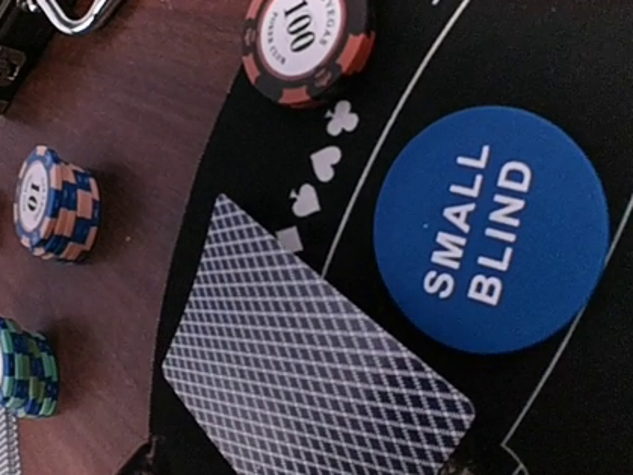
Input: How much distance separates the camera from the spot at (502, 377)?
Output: Looks like 95 millimetres.
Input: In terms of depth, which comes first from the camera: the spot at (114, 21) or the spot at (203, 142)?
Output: The spot at (203, 142) is closer to the camera.
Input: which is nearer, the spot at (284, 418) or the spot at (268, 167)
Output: The spot at (284, 418), by the look of it.
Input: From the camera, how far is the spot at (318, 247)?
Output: Estimated at 122 millimetres.
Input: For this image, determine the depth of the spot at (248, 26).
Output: Looks like 129 millimetres.
